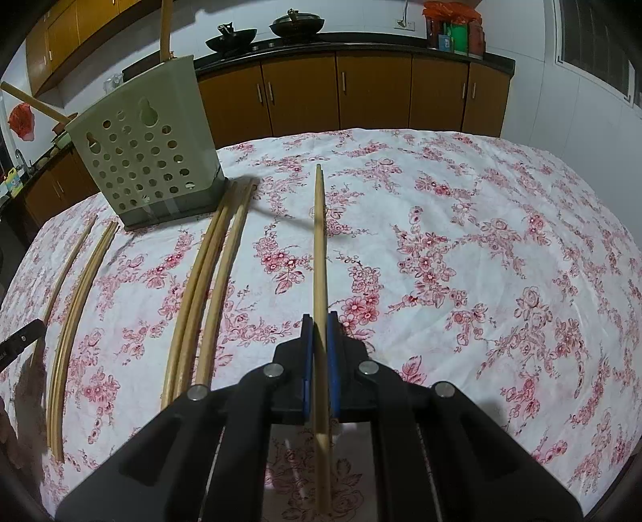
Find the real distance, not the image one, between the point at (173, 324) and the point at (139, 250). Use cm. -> approx 10.4 centimetres
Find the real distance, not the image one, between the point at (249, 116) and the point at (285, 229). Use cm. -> approx 126.2 centimetres
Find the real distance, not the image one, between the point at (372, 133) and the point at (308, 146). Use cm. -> approx 9.6 centimetres
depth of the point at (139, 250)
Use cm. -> Its depth is about 18.8 centimetres.
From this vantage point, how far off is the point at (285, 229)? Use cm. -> Somewhere near 18.6 centimetres.
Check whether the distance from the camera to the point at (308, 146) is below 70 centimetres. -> yes
